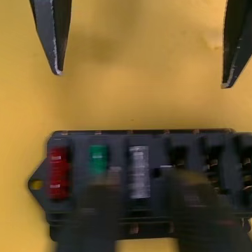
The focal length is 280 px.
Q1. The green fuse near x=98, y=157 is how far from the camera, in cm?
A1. 11.0cm

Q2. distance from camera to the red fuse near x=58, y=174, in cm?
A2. 10.8cm

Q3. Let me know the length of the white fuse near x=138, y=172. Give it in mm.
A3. 21mm

